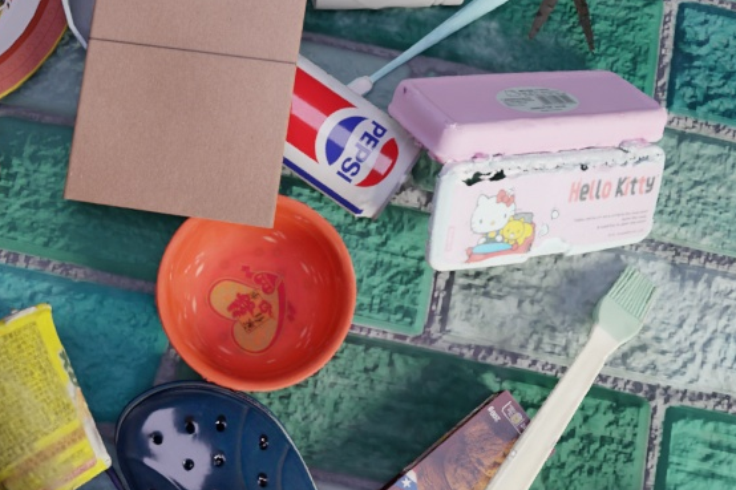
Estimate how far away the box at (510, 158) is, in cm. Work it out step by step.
Endpoints: (389, 113), (666, 113)
True size ≈ 18.9 cm
Size in the image = 666 - 389 = 277 px
Focal length ≈ 1220 px
Distance from the camera = focal length × true size / size in the image = 1220 × 18.9 / 277 = 83.2 cm
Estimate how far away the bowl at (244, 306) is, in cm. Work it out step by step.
Endpoints: (156, 293), (357, 293)
True size ≈ 13.3 cm
Size in the image = 357 - 156 = 201 px
Distance from the camera = focal length × true size / size in the image = 1220 × 13.3 / 201 = 80.7 cm
